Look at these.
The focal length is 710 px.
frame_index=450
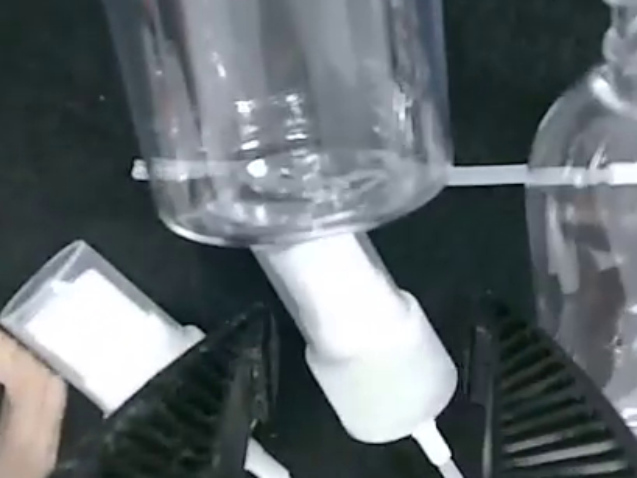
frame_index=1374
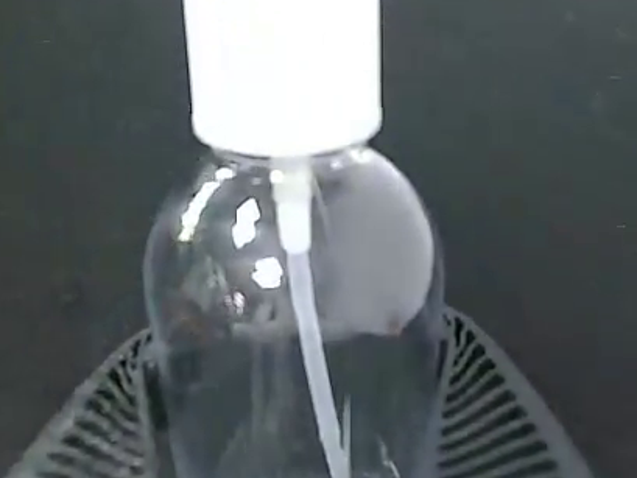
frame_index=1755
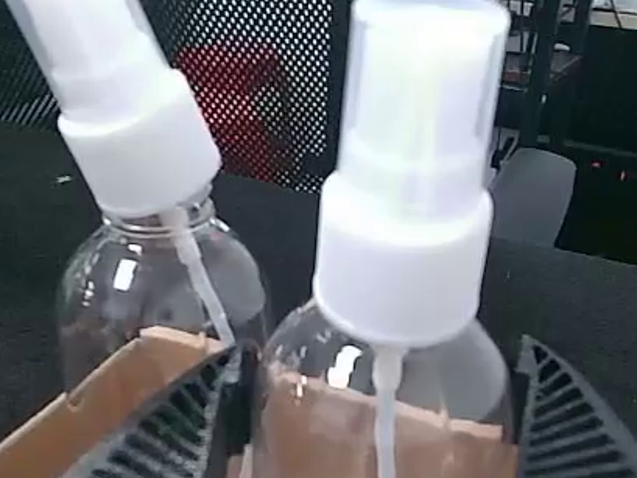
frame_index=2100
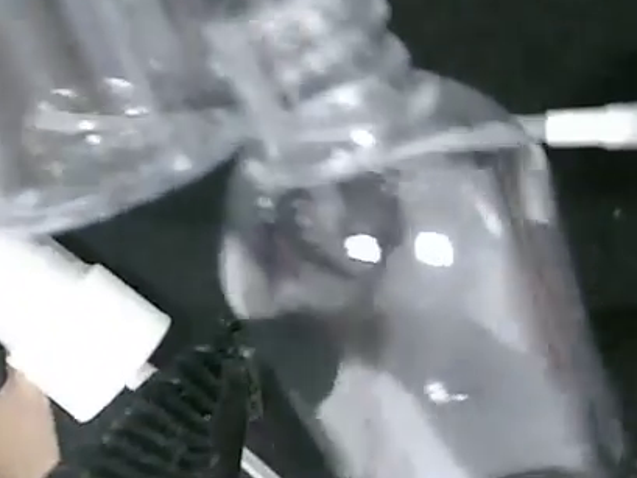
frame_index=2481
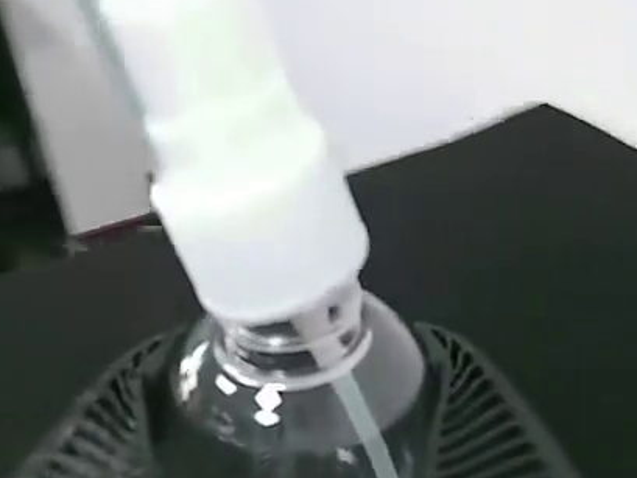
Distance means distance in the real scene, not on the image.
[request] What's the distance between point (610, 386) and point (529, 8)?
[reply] 333 mm
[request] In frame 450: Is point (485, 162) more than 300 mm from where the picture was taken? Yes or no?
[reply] no
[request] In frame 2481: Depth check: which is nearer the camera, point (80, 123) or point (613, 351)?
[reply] point (613, 351)
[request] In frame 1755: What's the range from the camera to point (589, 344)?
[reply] 255 mm
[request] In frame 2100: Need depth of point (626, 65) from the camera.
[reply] 101 mm
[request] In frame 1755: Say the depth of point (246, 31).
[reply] 434 mm
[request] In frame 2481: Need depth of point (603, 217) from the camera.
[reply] 383 mm
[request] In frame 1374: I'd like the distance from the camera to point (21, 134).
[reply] 261 mm
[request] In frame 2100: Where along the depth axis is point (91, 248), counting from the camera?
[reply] 129 mm
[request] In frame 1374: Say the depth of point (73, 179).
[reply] 245 mm
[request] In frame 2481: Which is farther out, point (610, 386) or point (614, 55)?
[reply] point (614, 55)
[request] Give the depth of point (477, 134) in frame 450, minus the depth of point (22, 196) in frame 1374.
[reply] -107 mm
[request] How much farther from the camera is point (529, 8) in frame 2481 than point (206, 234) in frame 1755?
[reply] 387 mm
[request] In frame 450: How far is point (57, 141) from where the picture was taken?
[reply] 118 mm
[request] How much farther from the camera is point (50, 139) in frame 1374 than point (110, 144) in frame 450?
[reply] 138 mm
